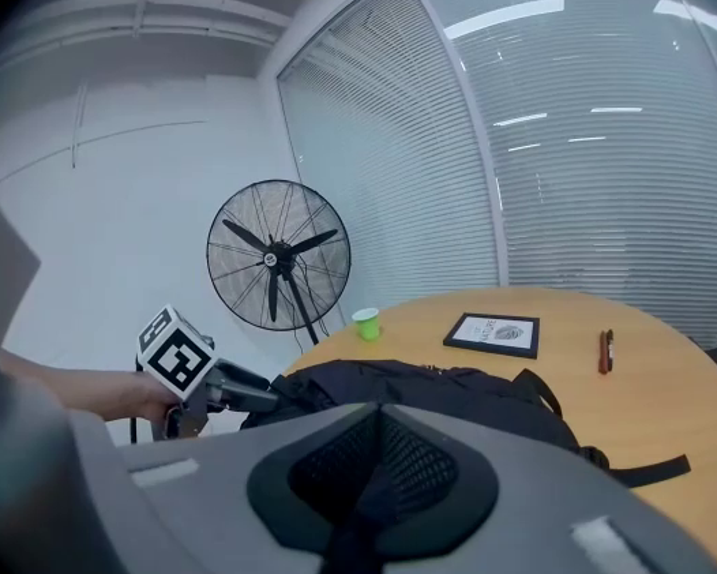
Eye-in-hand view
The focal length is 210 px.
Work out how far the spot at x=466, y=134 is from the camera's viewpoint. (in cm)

About 62.4 centimetres from the camera.

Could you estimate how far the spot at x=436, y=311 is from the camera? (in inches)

It's 24.6 inches away.

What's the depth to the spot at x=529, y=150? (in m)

Estimated at 0.503 metres.

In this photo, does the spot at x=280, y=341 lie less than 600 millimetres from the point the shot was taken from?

No.

